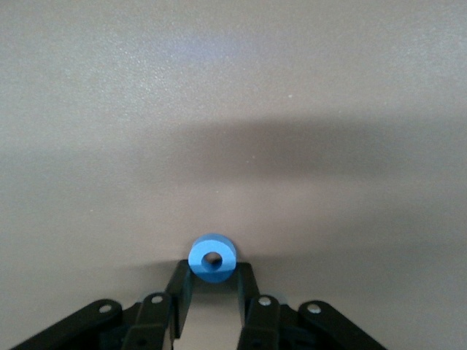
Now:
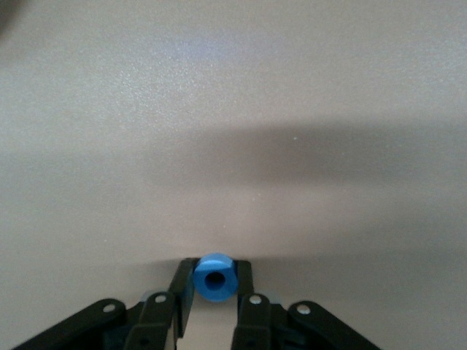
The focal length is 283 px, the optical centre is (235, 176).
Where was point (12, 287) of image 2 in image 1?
out of view
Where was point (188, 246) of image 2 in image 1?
[183, 245]
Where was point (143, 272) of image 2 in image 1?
[137, 272]
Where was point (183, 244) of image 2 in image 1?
[178, 243]
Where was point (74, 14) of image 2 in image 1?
out of view
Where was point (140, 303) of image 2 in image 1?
on the gripper
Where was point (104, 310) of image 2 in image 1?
on the gripper
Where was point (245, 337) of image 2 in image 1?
on the gripper
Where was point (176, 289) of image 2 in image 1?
on the gripper
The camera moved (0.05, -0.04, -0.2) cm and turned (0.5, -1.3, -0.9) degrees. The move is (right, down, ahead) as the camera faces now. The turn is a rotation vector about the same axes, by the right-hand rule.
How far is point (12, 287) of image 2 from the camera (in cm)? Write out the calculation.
Same point in image 1: out of view, so can't triangulate
Depth by eye ≈ 17.3 cm
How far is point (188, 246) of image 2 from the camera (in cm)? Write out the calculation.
Same point in image 1: (183, 245)
Lens distortion: small
Corrected for the turn = (183, 245) rotated by (-0.5, 1.3, 0.9) degrees = (188, 247)
Parallax in y = 247 - 246 = 1 px, too small to triangulate
Depth by eye ≈ 15.9 cm
